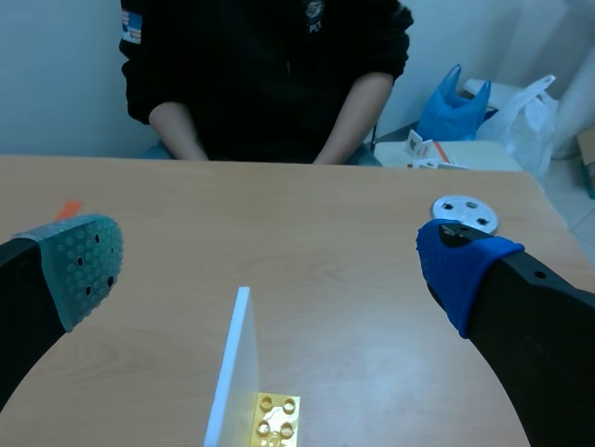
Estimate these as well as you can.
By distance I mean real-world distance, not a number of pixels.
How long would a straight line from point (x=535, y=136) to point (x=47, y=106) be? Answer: About 1.690 metres.
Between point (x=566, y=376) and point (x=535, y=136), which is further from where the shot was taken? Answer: Point (x=535, y=136).
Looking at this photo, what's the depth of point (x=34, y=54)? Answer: About 0.787 metres.
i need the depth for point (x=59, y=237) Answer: About 0.085 metres.
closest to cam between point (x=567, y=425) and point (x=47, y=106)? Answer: Point (x=567, y=425).
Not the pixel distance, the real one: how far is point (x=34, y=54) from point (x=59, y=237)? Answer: About 0.956 metres.
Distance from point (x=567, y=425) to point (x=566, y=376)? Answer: About 0.009 metres.
